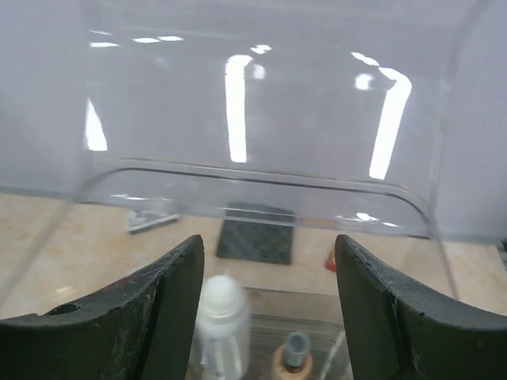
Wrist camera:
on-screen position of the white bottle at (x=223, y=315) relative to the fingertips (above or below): below
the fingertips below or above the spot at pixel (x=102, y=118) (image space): below
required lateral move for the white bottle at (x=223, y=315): left
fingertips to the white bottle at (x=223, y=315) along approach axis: 1.5 cm
